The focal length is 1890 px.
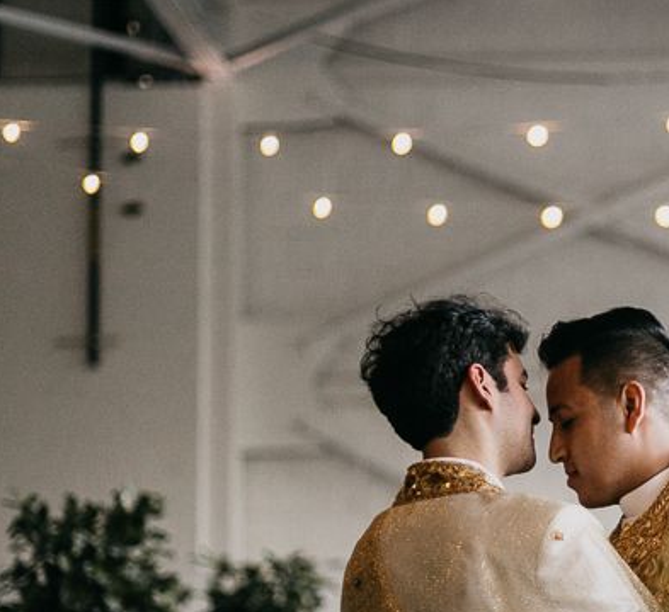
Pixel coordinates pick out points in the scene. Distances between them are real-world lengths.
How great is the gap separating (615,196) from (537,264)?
804mm

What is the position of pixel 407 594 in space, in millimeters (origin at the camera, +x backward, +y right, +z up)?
(-2339, 91, -360)

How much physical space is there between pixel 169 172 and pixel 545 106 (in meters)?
3.02

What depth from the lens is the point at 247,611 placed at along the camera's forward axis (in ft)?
39.2

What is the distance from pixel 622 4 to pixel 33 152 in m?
4.81

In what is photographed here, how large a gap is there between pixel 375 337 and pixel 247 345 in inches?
496

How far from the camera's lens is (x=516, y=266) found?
581 inches

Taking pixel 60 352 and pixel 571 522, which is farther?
pixel 60 352

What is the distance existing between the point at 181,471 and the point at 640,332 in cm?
1238

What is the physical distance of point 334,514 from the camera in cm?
1479

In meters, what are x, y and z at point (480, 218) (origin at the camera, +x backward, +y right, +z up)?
(-14.86, 1.15, 0.69)

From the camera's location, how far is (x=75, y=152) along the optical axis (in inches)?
607

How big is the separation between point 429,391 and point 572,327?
0.28 meters

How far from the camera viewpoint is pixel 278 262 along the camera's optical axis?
15.2 meters

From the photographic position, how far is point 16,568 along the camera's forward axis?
349 inches

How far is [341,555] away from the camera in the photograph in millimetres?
14780

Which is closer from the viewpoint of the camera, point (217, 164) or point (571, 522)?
point (571, 522)

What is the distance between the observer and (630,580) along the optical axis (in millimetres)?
2260

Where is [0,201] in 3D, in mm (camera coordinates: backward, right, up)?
(-15348, -2663, 832)

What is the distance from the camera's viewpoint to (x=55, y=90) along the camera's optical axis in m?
15.4
